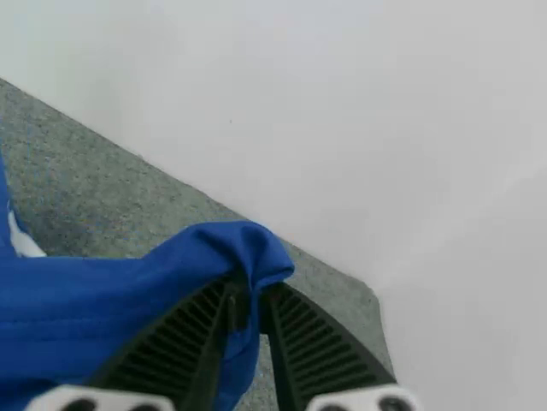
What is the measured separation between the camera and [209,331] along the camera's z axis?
9.7 centimetres

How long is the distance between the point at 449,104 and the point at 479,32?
0.097 metres

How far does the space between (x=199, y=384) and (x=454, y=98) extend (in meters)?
0.558

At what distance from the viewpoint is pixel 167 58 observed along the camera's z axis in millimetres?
507

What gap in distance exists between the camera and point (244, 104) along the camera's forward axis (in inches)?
21.56

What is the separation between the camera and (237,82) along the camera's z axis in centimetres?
52.9

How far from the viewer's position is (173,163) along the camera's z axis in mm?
599

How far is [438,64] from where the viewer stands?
513mm

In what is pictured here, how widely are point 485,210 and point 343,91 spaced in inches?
12.65

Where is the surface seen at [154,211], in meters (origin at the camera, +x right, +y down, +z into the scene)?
(-0.168, 0.007, 0.506)

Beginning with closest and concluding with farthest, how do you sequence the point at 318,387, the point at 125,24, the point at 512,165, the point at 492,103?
1. the point at 318,387
2. the point at 125,24
3. the point at 492,103
4. the point at 512,165

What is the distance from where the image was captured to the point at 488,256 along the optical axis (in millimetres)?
593

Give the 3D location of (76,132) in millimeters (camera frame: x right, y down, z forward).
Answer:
(-270, -97, 508)

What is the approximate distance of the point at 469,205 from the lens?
660 mm

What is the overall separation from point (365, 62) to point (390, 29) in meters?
0.048

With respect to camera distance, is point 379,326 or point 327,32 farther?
point 379,326

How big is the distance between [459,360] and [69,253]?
51.7cm

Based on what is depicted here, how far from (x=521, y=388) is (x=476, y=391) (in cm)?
5.9

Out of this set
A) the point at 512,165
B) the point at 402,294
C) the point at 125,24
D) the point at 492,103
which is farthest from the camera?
the point at 402,294

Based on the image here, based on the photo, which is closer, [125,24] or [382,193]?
[125,24]

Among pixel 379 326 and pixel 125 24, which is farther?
pixel 379 326

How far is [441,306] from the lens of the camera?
0.616m

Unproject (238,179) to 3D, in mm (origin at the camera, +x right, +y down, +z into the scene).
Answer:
(-72, -43, 624)
